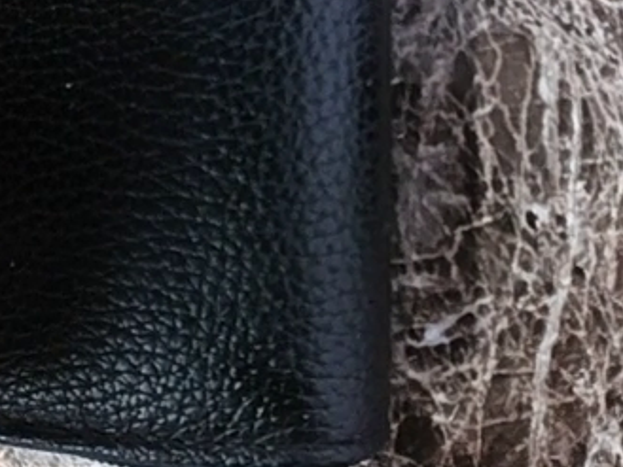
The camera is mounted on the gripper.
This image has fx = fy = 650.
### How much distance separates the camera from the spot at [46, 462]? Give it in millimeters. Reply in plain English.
The z-distance from the camera to the spot at [46, 462] is 124 mm.

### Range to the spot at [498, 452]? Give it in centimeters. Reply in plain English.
The distance between the lens and the spot at [498, 452] is 9.9 cm.

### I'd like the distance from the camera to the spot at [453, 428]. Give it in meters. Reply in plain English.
The spot at [453, 428] lies at roughly 0.101 m from the camera.

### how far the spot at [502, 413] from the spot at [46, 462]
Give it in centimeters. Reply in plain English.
Straight-line distance, the spot at [502, 413] to the spot at [46, 462]: 9.2 cm.

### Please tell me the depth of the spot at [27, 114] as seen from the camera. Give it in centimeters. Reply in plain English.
The spot at [27, 114] sits 7.8 cm from the camera.

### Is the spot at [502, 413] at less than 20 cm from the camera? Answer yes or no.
yes

